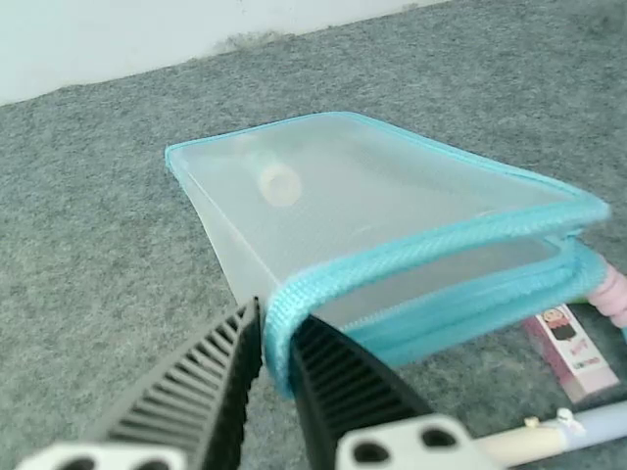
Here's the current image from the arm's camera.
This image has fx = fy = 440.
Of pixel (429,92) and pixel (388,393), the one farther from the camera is pixel (429,92).
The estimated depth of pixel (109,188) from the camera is 275 mm.
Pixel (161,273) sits 233 mm from the camera.
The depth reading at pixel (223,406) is 86 mm.
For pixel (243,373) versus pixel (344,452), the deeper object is pixel (243,373).
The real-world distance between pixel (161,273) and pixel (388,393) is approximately 173 mm.
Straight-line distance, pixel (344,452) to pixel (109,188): 251 mm.
